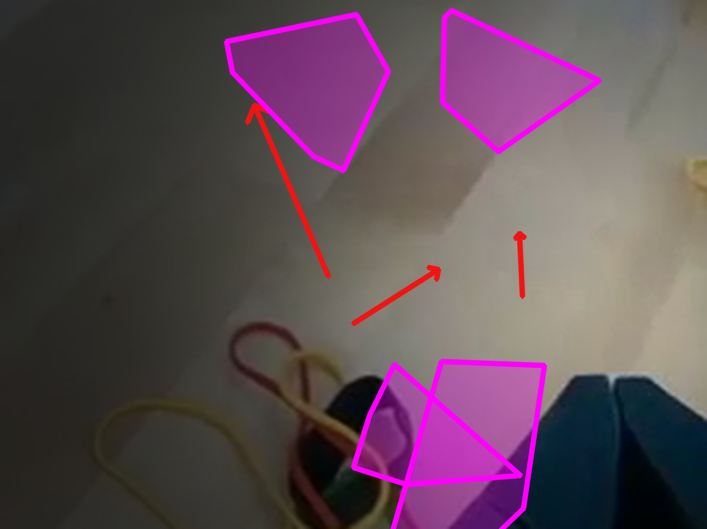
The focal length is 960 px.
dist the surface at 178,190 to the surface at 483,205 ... 12.2 centimetres
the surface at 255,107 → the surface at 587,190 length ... 14.6 centimetres
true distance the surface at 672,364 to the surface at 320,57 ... 20.1 centimetres
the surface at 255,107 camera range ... 40.5 centimetres
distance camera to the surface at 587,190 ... 41.3 centimetres
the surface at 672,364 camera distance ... 37.0 centimetres
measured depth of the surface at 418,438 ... 33.4 centimetres
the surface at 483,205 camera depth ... 39.7 centimetres
